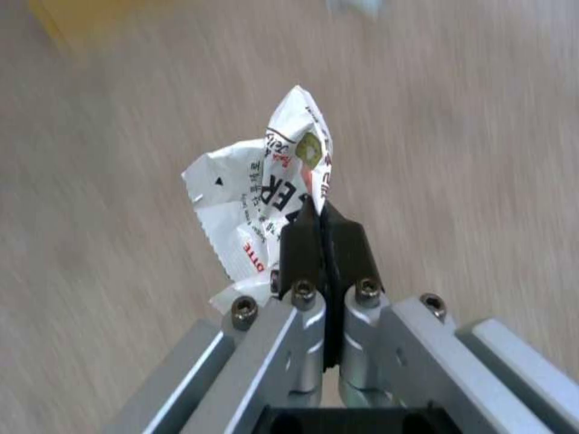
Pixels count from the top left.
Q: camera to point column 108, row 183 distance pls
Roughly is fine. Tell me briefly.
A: 14 inches or so.
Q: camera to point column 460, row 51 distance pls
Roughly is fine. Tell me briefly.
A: 15 inches or so.
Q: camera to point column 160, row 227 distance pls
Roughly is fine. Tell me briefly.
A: 13 inches or so.
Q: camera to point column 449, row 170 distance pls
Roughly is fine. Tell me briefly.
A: 12 inches or so.
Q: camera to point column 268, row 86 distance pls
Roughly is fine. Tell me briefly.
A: 15 inches or so.
